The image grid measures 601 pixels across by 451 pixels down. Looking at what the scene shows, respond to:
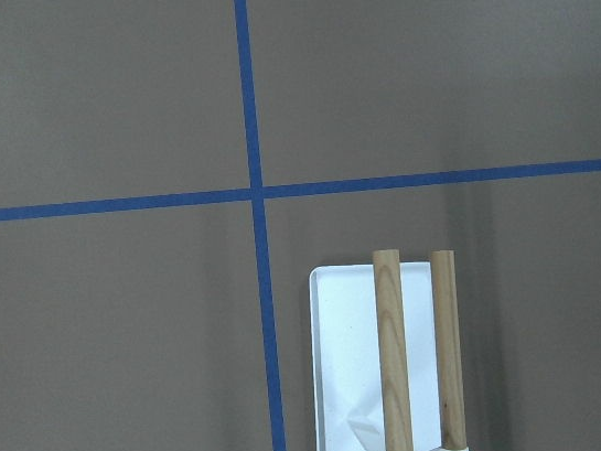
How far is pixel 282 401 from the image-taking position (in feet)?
1.311

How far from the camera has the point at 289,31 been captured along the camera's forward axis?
0.444 m

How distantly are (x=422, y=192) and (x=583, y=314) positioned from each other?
0.167m

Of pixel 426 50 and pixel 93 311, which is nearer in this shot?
pixel 93 311

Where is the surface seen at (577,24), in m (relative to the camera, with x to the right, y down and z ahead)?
(0.245, -0.178, 0.455)

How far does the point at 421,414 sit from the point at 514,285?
130 millimetres

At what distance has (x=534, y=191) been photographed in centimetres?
43.2

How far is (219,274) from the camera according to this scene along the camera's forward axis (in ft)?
1.353

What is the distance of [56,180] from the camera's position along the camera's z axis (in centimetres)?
41.8

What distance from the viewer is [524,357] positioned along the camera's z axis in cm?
41.1

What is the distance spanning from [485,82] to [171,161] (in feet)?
0.904

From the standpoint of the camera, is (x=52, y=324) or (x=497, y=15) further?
(x=497, y=15)

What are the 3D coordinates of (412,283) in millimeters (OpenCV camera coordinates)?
(91, 48, 414)

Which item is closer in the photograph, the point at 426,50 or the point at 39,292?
the point at 39,292

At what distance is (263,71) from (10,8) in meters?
0.218

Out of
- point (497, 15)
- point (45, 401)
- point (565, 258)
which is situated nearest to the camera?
point (45, 401)

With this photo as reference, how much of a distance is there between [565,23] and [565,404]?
32.7cm

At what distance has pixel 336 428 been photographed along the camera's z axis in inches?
15.66

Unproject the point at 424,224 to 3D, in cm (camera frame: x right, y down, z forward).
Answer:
(10.2, -0.1, 42.4)

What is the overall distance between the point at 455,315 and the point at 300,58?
255 mm

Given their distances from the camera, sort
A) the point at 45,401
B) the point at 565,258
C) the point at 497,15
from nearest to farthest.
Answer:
1. the point at 45,401
2. the point at 565,258
3. the point at 497,15

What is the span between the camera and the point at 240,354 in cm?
40.4

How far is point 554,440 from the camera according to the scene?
0.403 m
